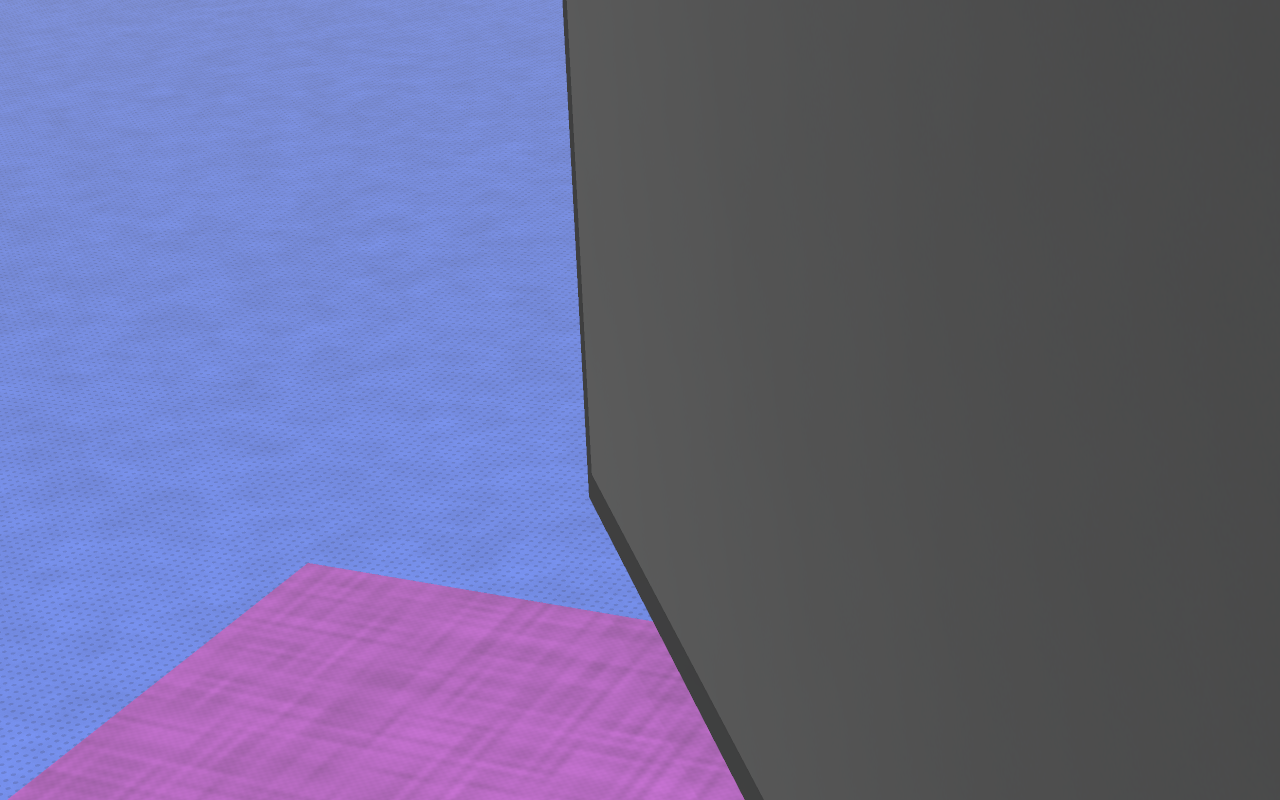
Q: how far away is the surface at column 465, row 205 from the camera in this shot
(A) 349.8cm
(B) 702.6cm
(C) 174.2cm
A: (A) 349.8cm
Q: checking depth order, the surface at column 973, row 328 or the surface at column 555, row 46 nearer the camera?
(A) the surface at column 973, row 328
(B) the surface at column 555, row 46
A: (A) the surface at column 973, row 328
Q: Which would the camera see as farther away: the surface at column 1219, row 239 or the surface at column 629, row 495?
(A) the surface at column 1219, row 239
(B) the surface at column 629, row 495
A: (B) the surface at column 629, row 495
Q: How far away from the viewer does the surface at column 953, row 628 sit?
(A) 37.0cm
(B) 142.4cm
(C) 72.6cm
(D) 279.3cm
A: (A) 37.0cm
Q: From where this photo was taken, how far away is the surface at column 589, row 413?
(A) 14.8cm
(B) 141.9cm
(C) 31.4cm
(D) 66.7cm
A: (D) 66.7cm
